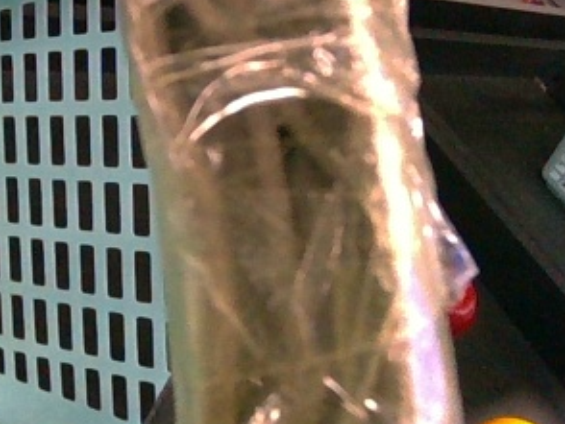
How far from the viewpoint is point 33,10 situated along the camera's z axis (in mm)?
278

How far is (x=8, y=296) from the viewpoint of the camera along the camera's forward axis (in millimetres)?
311

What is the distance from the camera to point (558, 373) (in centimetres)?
84.8

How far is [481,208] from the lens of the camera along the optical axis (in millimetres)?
907

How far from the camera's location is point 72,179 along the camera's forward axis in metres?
0.28

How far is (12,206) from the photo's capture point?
30.5 centimetres

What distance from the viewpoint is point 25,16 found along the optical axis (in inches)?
11.15

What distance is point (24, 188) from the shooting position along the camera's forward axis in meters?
0.30

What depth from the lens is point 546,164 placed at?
116.9 centimetres
